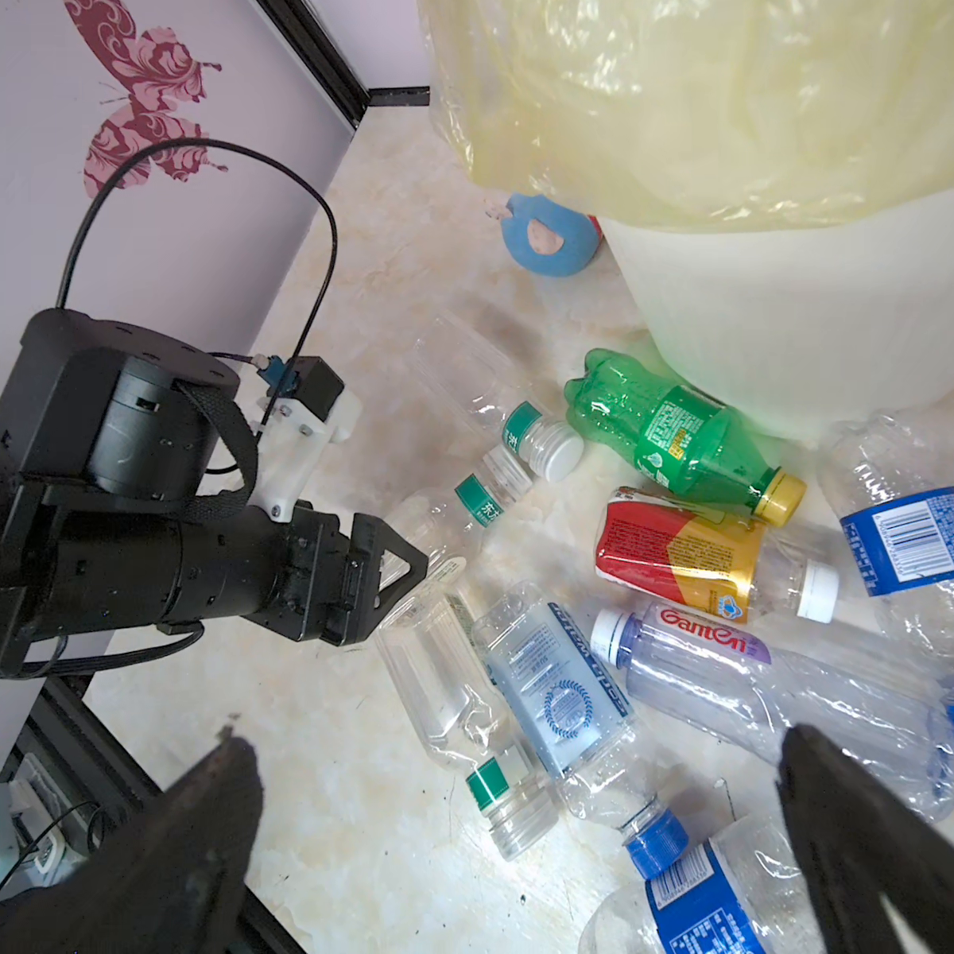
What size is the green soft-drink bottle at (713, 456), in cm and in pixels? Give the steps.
Actual size: about 16.0 cm
Opposite edges: (568, 382), (799, 500)
Size in pixels = sqrt((799 - 568)^2 + (500 - 382)^2) = 259 px
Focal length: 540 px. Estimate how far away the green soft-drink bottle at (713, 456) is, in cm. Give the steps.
Depth = focal length * actual size / size in pixels = 540 * 16.0 / 259 = 33.4 cm
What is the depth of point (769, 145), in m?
0.12
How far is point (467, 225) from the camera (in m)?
0.53
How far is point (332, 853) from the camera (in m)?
0.40
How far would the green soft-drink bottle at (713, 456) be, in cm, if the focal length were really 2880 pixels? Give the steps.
Depth = focal length * actual size / size in pixels = 2880 * 16.0 / 259 = 177.9 cm
